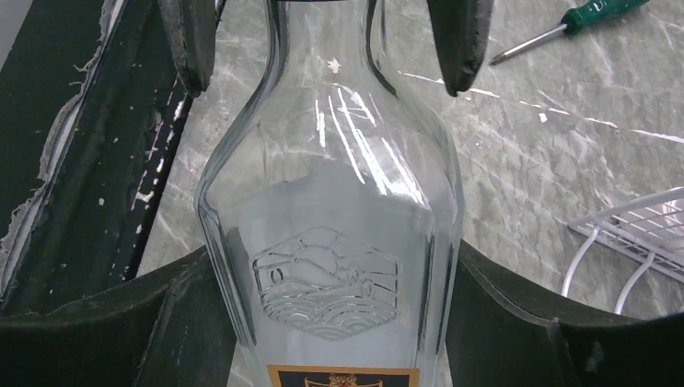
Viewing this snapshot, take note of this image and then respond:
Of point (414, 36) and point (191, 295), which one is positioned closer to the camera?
point (191, 295)

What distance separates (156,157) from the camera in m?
0.268

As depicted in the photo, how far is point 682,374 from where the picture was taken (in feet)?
0.126

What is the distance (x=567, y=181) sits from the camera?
0.291m

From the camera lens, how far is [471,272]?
0.100 meters

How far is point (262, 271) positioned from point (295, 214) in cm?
1.8

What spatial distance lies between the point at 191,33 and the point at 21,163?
0.790 ft

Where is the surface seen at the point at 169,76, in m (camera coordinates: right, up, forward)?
(-0.120, 0.082, 0.281)

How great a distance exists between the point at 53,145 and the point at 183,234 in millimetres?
101

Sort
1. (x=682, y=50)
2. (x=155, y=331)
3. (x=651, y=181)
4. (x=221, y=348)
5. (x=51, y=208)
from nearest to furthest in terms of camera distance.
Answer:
(x=155, y=331), (x=221, y=348), (x=51, y=208), (x=651, y=181), (x=682, y=50)

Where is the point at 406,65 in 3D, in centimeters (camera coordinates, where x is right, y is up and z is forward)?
(4.9, 9.7, 30.0)

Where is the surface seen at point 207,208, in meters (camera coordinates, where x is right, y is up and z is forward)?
(-0.031, -0.003, 0.092)

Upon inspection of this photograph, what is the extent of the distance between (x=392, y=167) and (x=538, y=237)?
0.774 feet

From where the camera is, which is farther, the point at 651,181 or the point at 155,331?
the point at 651,181

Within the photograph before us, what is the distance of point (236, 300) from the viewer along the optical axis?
104mm

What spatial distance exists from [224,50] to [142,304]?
249mm

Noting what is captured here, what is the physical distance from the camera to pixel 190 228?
0.852 feet

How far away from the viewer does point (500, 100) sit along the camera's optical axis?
0.301m

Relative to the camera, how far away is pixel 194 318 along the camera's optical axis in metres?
0.102

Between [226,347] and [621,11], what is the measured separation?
0.378 meters

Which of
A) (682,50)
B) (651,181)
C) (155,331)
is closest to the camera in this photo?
(155,331)

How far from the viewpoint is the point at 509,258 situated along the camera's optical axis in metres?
0.273

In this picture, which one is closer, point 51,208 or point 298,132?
point 298,132
